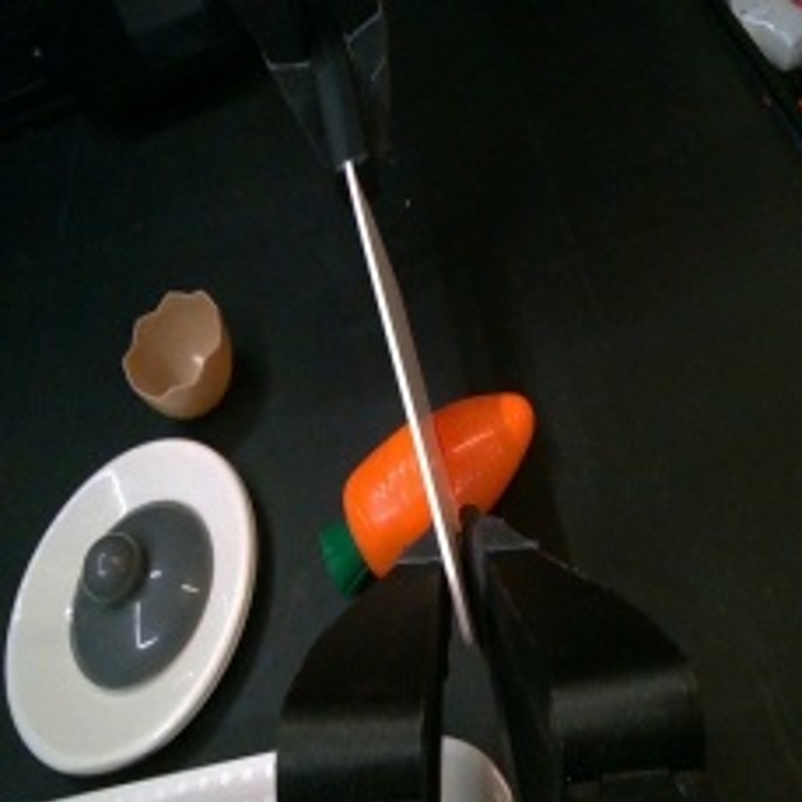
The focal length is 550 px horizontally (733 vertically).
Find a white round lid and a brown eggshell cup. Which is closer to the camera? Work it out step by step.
White round lid: pixel (141, 597), depth: about 20.3 cm
Brown eggshell cup: pixel (183, 344), depth: about 25.9 cm
Depths: 20.3 < 25.9
Closer to the camera: white round lid
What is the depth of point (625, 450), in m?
0.212
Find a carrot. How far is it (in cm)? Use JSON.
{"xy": [390, 502], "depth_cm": 18.1}
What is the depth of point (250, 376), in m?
0.261
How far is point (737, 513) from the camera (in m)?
0.195
